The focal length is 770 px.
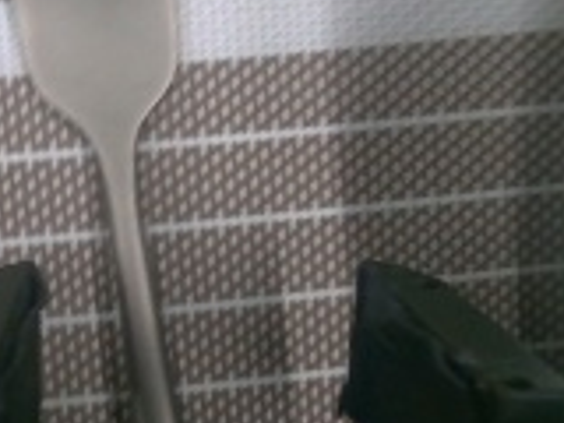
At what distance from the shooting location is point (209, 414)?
0.396 feet

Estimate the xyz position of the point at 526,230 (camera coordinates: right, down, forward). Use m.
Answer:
(0.038, 0.004, 0.133)

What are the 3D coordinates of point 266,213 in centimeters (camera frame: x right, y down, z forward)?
(-0.3, 0.0, 12.2)

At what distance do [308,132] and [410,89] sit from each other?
1.7cm

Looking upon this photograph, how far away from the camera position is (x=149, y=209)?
117 mm

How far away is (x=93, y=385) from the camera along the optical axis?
11.6cm

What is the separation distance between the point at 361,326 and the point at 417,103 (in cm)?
4.5

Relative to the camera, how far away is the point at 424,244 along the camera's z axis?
129 mm

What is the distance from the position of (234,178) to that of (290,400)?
0.037 meters

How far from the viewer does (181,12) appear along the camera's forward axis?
0.387 ft

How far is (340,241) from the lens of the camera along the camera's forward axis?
0.125 metres

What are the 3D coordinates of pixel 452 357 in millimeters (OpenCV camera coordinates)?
(16, 14, 78)

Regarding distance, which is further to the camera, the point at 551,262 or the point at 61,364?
the point at 551,262

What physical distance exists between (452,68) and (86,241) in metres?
0.063

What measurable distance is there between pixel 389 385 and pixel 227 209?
43 millimetres

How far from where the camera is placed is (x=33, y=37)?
11.1cm

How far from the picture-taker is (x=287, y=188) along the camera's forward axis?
0.403 feet

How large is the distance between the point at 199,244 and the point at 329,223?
0.021 m

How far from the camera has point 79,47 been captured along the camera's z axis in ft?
0.368

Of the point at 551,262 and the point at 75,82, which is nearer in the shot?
the point at 75,82
